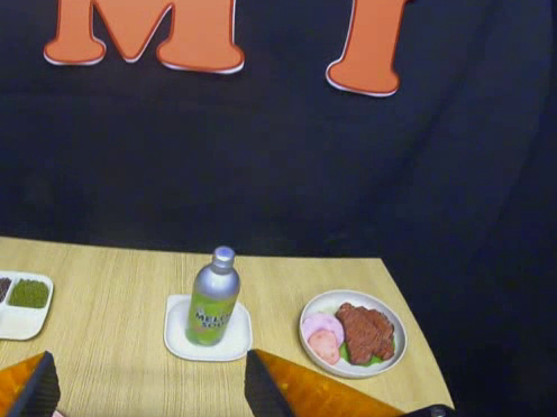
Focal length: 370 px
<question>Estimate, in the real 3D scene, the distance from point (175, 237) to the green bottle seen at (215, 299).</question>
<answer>Somewhere around 37.8 cm.</answer>
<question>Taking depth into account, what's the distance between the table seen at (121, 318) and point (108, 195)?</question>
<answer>Best guess: 31.8 cm.</answer>
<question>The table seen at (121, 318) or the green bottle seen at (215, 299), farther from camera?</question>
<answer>The table is farther.</answer>
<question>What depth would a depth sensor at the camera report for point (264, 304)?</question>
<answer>Estimated at 61.9 cm.</answer>
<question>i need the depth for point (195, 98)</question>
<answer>61.2 cm or so.</answer>
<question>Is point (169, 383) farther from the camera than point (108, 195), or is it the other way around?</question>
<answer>Point (108, 195), I'd say.</answer>
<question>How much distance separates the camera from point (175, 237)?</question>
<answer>Around 78.0 cm.</answer>
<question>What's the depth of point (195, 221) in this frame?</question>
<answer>The depth is 76.6 cm.</answer>
